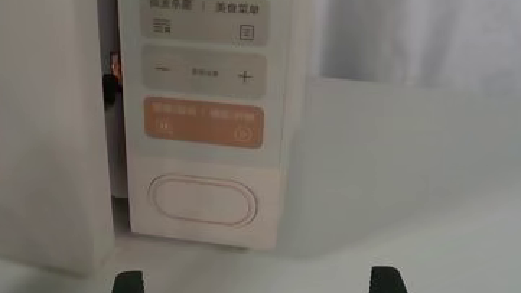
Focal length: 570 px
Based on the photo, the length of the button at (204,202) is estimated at 0.057 meters.
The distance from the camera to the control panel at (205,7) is 0.251 meters.
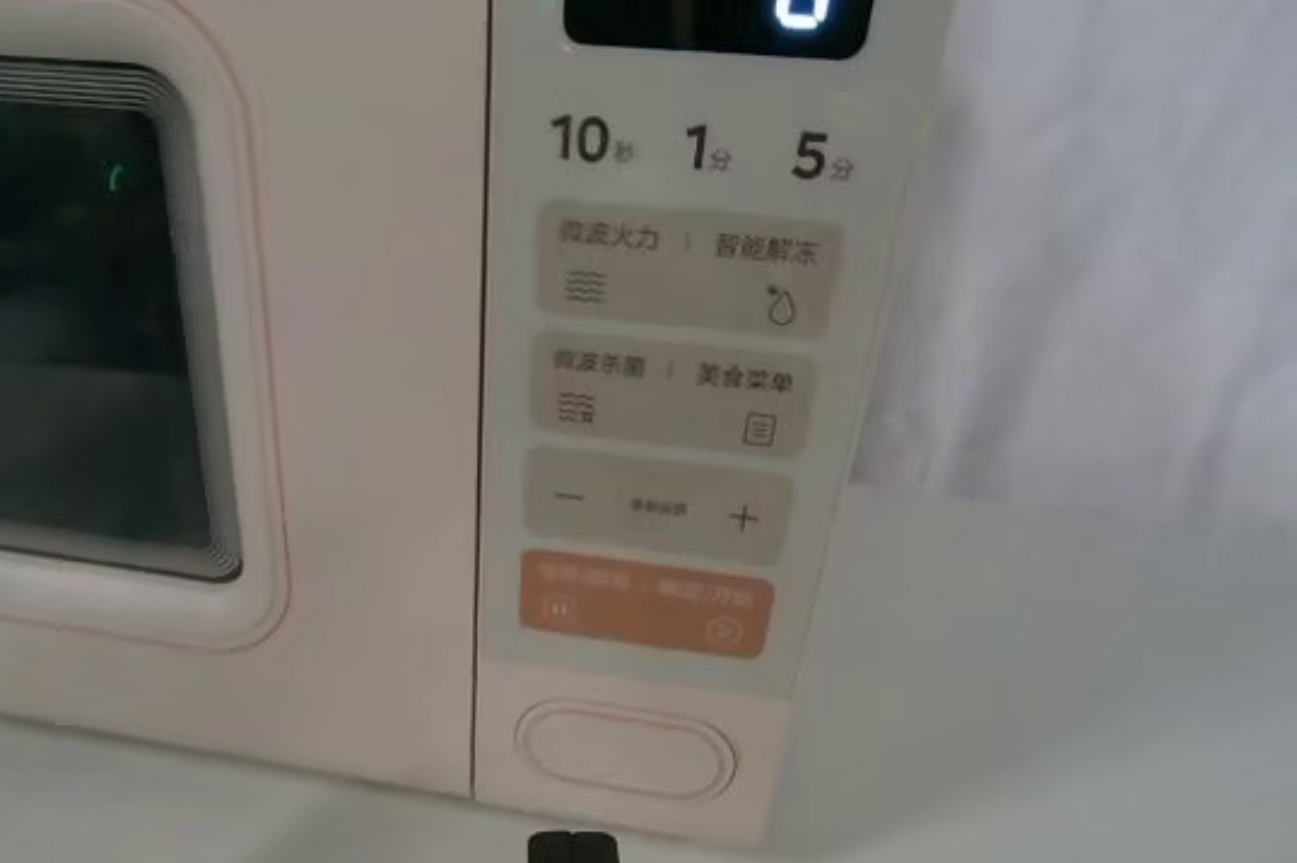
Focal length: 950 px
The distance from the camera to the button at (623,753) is 0.248 meters.
